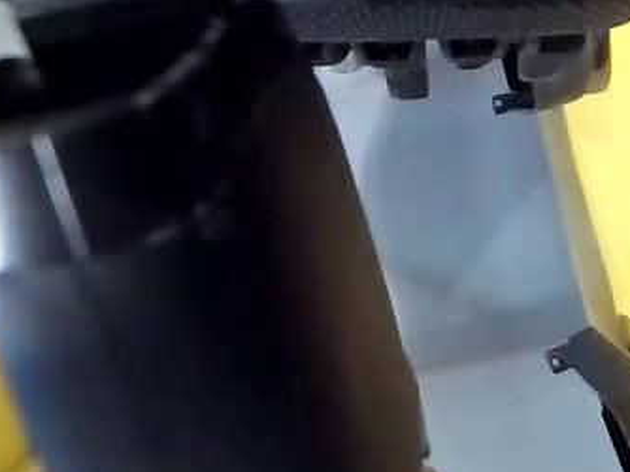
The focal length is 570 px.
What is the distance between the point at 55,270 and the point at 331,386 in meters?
0.028

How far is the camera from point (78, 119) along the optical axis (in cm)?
4.8

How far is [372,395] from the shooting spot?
0.210ft

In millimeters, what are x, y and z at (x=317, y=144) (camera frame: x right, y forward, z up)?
(0, 67, 11)

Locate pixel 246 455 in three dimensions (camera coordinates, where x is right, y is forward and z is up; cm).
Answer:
(-0.6, 5.6, -2.0)

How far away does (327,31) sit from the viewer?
0.286ft

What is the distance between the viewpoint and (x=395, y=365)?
72 mm

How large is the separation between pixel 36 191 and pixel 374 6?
0.166 ft

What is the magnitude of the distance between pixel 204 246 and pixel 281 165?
12mm

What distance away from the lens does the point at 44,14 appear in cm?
6.3

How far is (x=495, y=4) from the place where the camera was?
0.254 feet

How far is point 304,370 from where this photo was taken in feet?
0.188

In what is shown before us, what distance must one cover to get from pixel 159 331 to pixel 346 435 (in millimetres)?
23

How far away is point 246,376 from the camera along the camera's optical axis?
0.054m

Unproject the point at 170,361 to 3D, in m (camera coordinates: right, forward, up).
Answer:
(-0.012, 0.052, -0.011)

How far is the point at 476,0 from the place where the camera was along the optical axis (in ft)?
0.249
